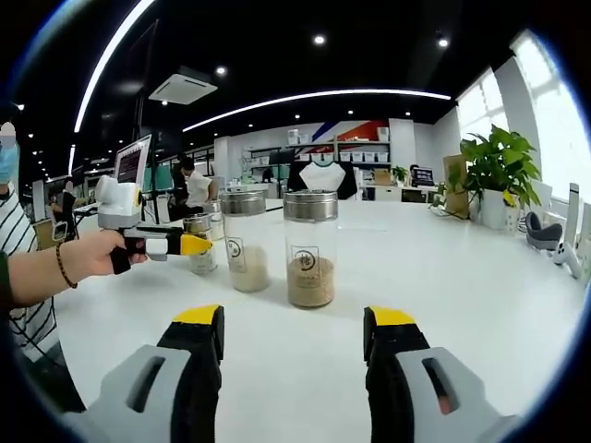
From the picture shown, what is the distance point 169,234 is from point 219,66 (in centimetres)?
308.8

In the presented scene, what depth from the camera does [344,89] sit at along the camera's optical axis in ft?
9.865

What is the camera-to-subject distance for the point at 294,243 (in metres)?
0.182

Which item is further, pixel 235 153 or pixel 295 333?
pixel 235 153

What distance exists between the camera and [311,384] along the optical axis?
0.101 m

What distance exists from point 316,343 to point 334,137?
539.8 centimetres

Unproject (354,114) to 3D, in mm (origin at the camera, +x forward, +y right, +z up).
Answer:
(4592, 1651, 2907)

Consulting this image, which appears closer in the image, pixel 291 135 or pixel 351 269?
pixel 351 269

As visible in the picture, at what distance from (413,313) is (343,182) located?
119.6cm

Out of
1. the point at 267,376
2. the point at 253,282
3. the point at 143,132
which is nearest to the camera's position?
the point at 267,376

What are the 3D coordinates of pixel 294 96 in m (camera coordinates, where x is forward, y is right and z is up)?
(3.357, 0.004, 2.514)

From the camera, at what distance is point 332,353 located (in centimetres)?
13.0

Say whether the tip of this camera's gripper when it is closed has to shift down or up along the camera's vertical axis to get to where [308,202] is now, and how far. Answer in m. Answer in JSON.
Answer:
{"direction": "up", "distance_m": 0.071}

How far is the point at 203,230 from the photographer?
260 millimetres

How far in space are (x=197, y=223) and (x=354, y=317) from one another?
0.775ft

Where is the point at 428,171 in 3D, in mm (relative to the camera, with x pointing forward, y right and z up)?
(2589, 2218, 821)

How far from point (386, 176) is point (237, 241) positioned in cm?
283.2

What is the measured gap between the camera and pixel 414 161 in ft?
13.761

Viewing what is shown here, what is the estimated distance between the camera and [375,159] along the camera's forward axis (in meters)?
4.479

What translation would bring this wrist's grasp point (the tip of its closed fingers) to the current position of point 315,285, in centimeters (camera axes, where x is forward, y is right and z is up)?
(5.9, 1.0, -1.0)

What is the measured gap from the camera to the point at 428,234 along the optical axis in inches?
16.02

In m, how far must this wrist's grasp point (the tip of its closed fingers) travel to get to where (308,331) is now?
0.057

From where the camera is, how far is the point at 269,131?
17.428 ft

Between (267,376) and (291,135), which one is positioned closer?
(267,376)

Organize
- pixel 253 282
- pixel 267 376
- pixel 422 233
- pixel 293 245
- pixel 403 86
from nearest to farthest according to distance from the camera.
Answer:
pixel 267 376
pixel 293 245
pixel 253 282
pixel 422 233
pixel 403 86

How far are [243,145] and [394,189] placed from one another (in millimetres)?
4665

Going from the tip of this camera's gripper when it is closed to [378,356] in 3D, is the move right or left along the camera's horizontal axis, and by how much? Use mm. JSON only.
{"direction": "right", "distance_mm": 24}
